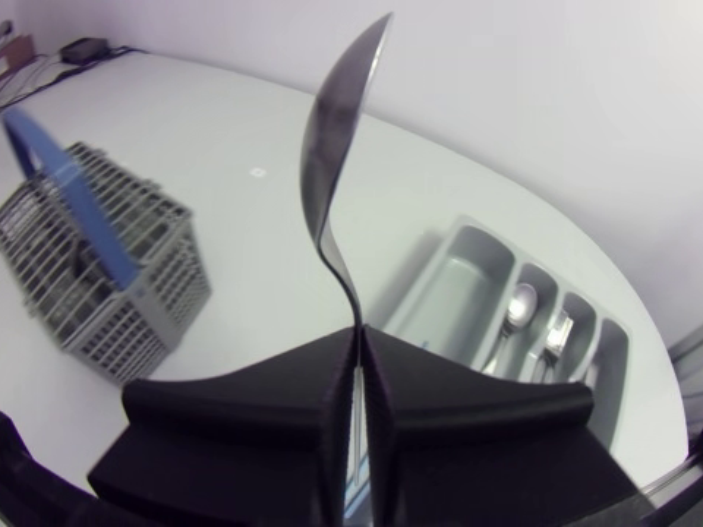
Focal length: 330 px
The point at (x=588, y=183) and the point at (x=523, y=30) differ in depth, and the closer of them is the point at (x=523, y=30).
The real-world distance between the point at (x=459, y=303) and the point at (x=182, y=338) is approximately 29.9 centimetres.
Between the point at (x=141, y=356) and the point at (x=382, y=188), the nearer to the camera turns out to be the point at (x=141, y=356).
In this image, the depth of the point at (x=182, y=338) is roughly 29.0 centimetres.
